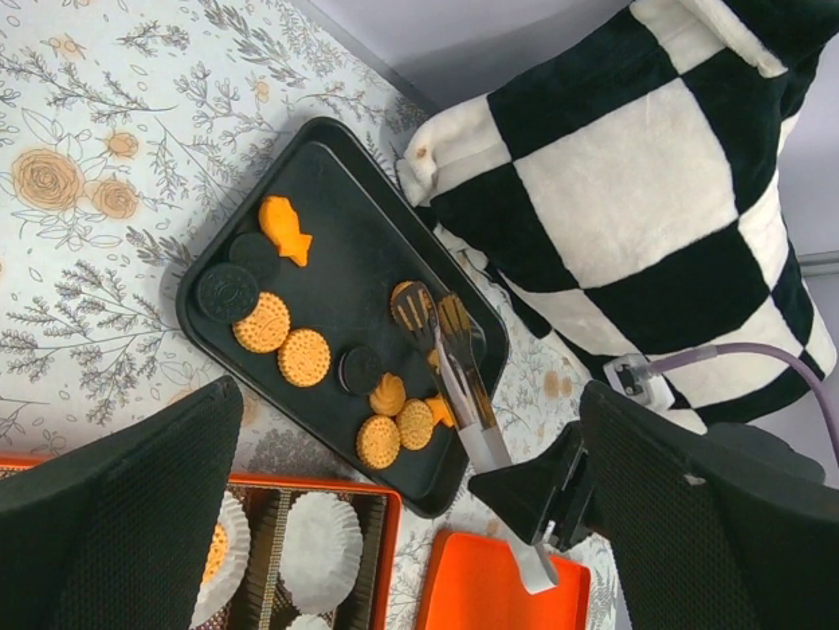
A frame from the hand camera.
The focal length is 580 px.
Suppose the orange fish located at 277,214 was the goal and the gripper had been traveling to the right as the camera sees it. Has it stopped short or overshot?
[A] stopped short [B] overshot
[B]
Should a person facing the camera turn left to look at the orange fish?
[A] no [B] yes
[A]
Sweeping upward from the bottom border of the picture, would the orange fish be reached before the small orange cookie located at 305,351?
[A] yes [B] no
[B]
After turning this image 90 degrees to the right, is the dark cookie located at 226,286 in the top or bottom half?
[A] top [B] bottom
[A]
